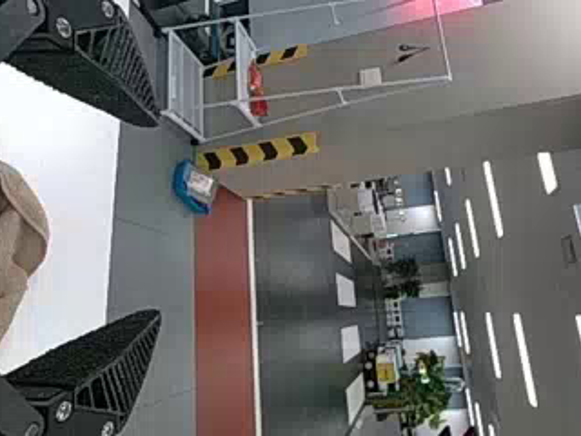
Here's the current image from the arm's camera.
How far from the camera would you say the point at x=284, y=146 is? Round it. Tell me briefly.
I'd estimate 2.4 meters.
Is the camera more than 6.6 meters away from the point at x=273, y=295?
no
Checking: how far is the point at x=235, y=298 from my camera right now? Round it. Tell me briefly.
2.9 meters.
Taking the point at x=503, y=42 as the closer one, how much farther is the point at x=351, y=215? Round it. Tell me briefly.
The point at x=351, y=215 sits 6.5 meters further back.
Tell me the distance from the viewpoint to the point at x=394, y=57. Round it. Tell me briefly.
About 2.3 meters from the camera.
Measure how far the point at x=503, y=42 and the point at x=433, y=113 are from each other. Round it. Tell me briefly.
Best guess: 0.6 meters.
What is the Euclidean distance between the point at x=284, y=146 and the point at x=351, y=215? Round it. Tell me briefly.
roughly 6.4 meters
